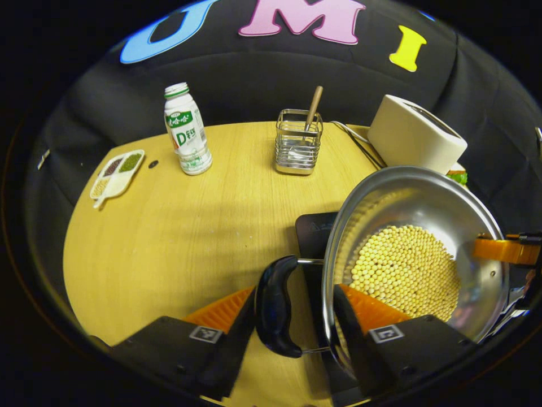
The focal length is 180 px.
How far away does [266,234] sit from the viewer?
257 millimetres

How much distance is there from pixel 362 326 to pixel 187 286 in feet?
0.734

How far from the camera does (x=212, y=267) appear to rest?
0.742ft

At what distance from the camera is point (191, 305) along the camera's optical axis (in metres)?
0.189

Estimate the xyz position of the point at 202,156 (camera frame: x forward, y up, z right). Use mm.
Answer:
(320, 102, -132)

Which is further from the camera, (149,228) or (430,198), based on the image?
(149,228)

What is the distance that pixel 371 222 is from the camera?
185 millimetres

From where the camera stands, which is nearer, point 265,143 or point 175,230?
point 175,230

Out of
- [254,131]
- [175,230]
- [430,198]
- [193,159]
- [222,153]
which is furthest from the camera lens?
[254,131]

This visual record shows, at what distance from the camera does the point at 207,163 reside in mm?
341

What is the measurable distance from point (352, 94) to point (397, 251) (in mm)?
544

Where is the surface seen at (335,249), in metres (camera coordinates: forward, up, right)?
(0.116, -0.036, 0.044)

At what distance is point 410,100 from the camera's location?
43.2cm

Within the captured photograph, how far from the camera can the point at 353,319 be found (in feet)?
0.246

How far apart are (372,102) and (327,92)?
17.4cm

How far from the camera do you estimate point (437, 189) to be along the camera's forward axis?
161 millimetres

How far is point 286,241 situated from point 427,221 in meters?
0.213

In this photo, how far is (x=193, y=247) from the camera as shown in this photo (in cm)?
24.5

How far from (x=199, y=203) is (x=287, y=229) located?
6.29 inches

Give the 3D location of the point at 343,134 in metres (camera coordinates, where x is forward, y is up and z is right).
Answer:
(0.453, 0.228, 0.202)

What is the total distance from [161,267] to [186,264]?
0.047m

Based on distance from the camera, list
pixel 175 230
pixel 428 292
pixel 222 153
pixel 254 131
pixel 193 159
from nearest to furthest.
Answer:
pixel 428 292 < pixel 175 230 < pixel 193 159 < pixel 222 153 < pixel 254 131

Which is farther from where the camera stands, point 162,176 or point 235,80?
point 235,80
